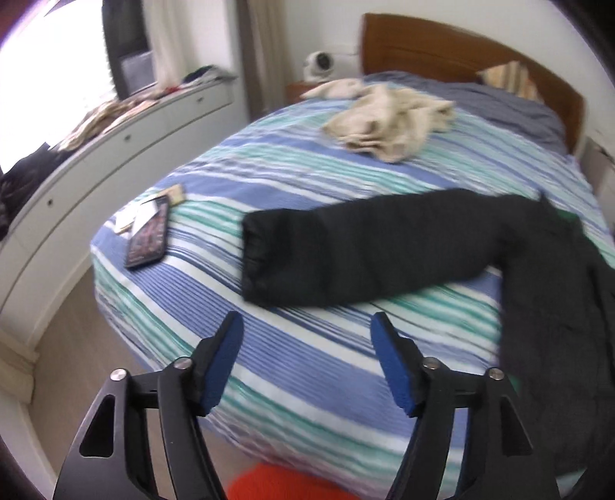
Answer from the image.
Comparing how far the spot at pixel (324, 187) and the spot at pixel (329, 316) are from the camera, the nearer is the spot at pixel (329, 316).
The distance from the camera to the spot at pixel (479, 126) comes out to 737 millimeters.
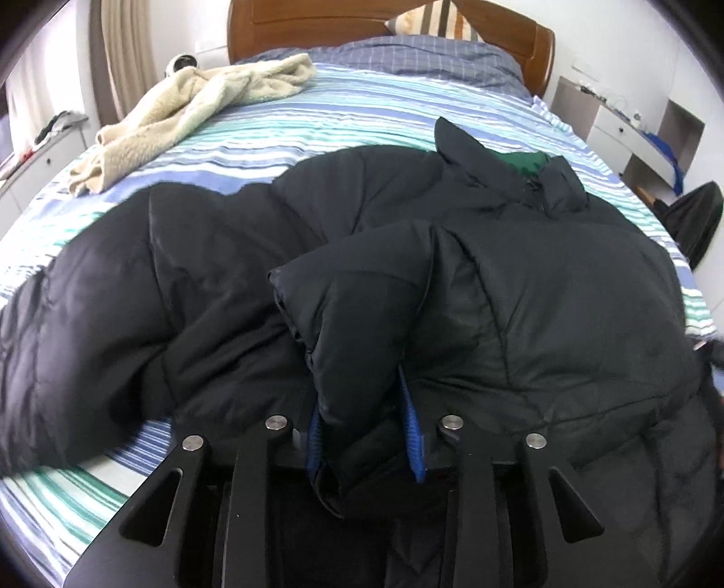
Comparing how far the spot at pixel (299, 136) and the spot at pixel (333, 462) are from the camera, the nearer is the spot at pixel (333, 462).
The distance from the camera to the spot at pixel (378, 170) comes out to 196 millimeters.
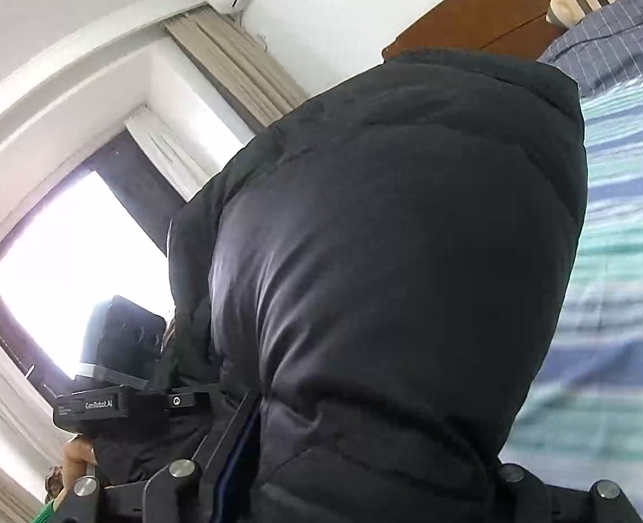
Comparing how far the spot at pixel (322, 60) and the spot at pixel (531, 306) are from the camera, the nearer is the spot at pixel (531, 306).
The distance from the camera to the spot at pixel (323, 49) comes out to 1935 millimeters.
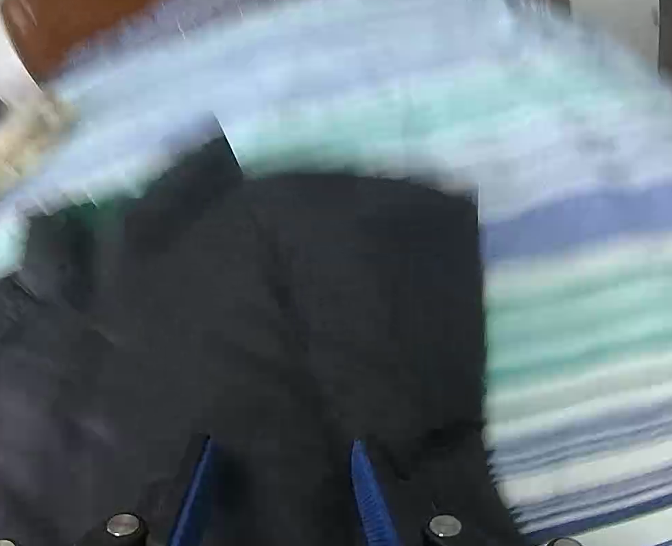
Comparing how far the spot at pixel (297, 301) and the spot at pixel (308, 40) are from the camera, the nearer is the spot at pixel (297, 301).
The distance from the camera to the spot at pixel (94, 514) comes out to 137 millimeters.
